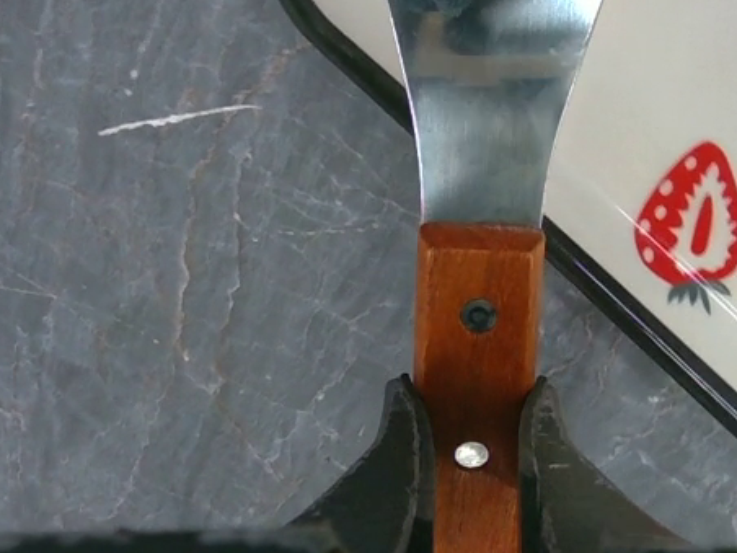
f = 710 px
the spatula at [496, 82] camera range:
0.110 m
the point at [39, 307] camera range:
0.318 m
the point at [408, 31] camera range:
0.109 m
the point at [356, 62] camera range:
0.206 m
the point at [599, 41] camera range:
0.186 m
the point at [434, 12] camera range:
0.107 m
